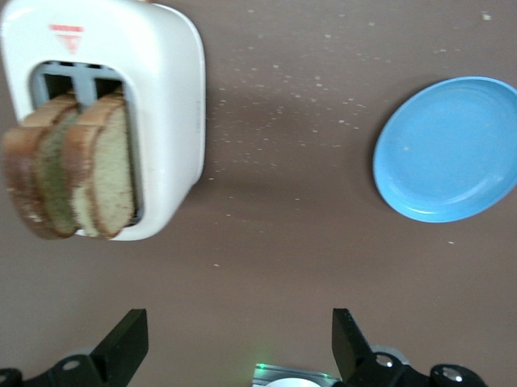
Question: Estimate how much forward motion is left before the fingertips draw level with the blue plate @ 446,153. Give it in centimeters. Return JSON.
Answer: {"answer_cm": 26.5}

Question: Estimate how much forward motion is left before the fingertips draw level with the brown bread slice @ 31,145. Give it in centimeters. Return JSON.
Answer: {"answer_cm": 5.6}

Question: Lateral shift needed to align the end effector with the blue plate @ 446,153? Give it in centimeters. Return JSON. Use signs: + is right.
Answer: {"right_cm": 26.0}

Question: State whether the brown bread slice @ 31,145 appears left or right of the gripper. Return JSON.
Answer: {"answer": "left"}

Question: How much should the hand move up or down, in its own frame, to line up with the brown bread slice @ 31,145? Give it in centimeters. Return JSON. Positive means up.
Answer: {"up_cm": 9.3}

